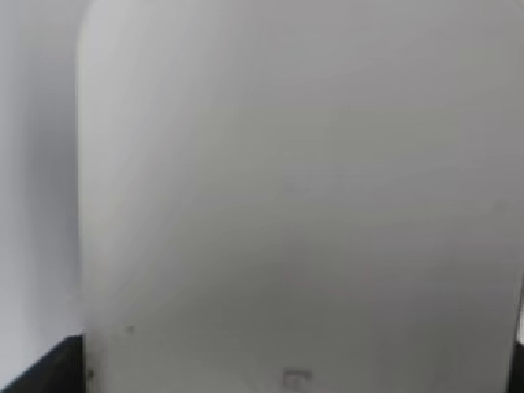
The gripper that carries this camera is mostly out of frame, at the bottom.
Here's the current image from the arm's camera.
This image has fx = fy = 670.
- what's the in-plane offset to the eraser at x=304, y=275 from the tool tip's line
- 0.003 metres right; 0.029 metres up
- How far back from the lens is the eraser at x=304, y=275?
- 0.095 metres
